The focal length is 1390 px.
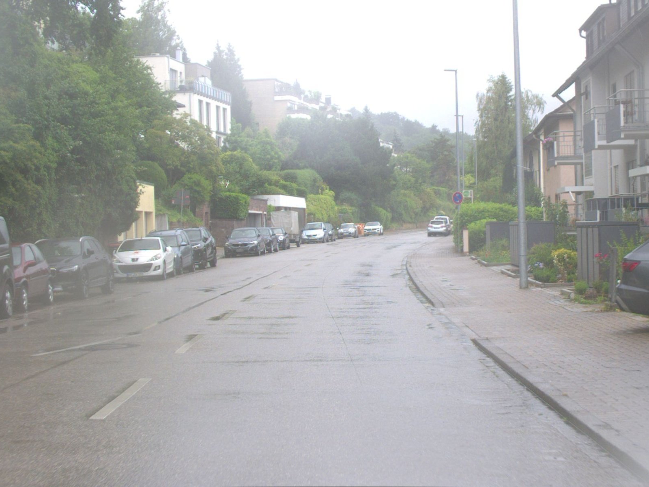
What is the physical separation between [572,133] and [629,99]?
1743 centimetres

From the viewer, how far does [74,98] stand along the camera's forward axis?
162ft

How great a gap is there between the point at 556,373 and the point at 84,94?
36621 mm

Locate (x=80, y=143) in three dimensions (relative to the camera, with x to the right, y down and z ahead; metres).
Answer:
(-8.40, -3.41, 47.87)

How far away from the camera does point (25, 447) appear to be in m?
10.3

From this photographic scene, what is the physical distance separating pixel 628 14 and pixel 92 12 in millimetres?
32160

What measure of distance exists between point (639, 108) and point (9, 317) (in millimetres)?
26116

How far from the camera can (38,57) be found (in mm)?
47745

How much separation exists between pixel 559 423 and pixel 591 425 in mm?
558

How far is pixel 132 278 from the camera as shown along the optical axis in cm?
4399

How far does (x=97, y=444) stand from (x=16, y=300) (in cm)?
1587

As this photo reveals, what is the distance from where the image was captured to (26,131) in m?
35.2

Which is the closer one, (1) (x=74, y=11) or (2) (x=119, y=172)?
(2) (x=119, y=172)

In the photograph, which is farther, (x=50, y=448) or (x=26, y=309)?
(x=26, y=309)

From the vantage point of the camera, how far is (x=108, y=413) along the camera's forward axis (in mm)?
12227

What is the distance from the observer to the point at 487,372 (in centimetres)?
1601

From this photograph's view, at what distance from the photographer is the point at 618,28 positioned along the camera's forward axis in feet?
168

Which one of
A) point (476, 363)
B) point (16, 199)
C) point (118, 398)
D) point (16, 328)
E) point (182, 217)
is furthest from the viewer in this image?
point (182, 217)

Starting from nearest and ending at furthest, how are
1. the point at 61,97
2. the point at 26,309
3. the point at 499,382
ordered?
1. the point at 499,382
2. the point at 26,309
3. the point at 61,97

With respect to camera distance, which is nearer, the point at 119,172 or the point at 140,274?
the point at 140,274

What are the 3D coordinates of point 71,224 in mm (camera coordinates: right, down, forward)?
(-8736, -661, 48106)

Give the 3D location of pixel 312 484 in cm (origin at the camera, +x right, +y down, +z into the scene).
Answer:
(-8, 151, 880)

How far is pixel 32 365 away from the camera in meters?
17.0
